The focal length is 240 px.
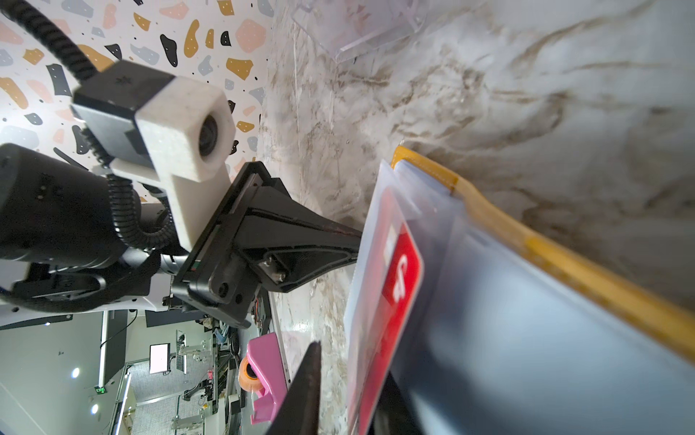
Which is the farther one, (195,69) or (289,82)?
(195,69)

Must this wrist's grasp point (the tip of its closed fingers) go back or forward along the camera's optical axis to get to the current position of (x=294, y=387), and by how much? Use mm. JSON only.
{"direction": "back", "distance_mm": 24}

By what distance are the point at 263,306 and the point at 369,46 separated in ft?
1.288

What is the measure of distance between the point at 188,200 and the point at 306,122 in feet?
0.606

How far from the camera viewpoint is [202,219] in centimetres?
14.7

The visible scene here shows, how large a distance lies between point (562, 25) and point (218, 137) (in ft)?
0.439

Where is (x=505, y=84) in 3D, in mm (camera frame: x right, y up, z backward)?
(61, 46, -92)

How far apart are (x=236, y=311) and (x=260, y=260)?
0.040 m

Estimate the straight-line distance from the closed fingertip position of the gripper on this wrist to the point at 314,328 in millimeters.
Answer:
164

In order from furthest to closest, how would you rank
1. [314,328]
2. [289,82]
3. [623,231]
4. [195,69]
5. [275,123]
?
[195,69], [275,123], [289,82], [314,328], [623,231]

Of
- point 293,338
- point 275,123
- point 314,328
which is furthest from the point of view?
point 275,123

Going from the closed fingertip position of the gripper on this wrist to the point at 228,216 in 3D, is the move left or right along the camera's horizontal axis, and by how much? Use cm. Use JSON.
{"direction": "left", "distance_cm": 7.2}

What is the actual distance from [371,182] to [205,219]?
0.107 metres

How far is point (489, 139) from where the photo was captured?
0.316ft

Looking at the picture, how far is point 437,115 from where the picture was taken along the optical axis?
119mm

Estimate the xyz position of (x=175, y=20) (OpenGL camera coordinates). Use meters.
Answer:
(-0.319, 0.347, -0.466)

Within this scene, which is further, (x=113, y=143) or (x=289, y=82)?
(x=289, y=82)

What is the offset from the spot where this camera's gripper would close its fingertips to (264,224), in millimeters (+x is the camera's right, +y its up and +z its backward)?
(-47, 44, -57)

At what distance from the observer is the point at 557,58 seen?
78 millimetres

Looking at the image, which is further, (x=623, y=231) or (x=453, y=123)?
(x=453, y=123)

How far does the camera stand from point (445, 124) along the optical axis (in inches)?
4.51

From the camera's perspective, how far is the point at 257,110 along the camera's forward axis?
1.972 feet

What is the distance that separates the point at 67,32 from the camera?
42.9 centimetres

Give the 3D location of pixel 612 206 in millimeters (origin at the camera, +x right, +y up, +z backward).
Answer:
(74, 2, -67)

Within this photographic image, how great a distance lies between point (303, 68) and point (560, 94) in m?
0.278

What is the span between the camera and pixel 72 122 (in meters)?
0.497

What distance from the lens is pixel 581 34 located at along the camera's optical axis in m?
0.073
